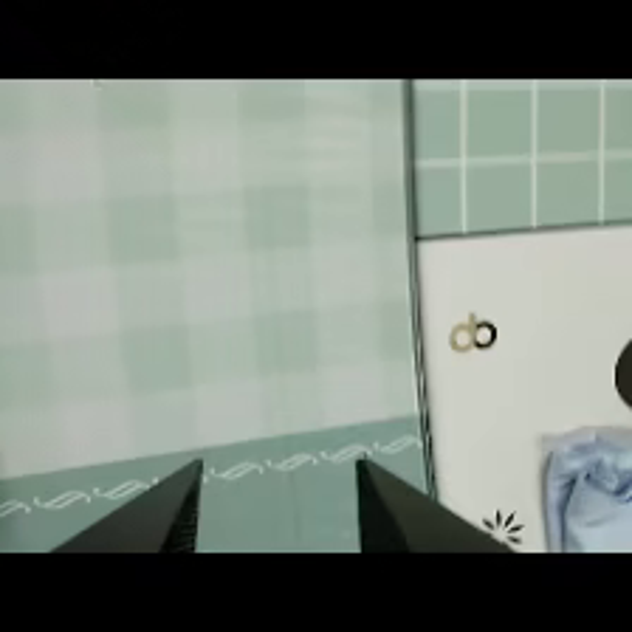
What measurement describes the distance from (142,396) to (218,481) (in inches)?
2.90

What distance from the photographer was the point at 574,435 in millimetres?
480

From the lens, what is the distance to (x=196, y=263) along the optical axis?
0.400m

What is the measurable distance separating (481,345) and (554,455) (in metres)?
0.102

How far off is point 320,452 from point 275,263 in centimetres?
12.9

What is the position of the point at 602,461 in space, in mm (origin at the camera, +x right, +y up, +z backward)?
(244, -82, -482)

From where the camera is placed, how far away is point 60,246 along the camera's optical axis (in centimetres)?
38.3

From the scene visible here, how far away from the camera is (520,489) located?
471mm

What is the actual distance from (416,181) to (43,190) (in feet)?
0.776

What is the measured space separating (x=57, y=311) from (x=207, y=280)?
3.60 inches

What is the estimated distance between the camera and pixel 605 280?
18.60 inches

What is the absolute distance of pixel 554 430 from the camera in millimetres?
475

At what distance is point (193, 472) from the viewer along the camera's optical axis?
0.180 metres

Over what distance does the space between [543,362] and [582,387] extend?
0.039m

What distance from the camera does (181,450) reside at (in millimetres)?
411

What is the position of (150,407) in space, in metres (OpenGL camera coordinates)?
(-0.077, -0.035, -0.404)

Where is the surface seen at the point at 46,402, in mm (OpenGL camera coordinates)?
(-138, -31, -392)

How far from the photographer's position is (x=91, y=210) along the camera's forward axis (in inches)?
15.02
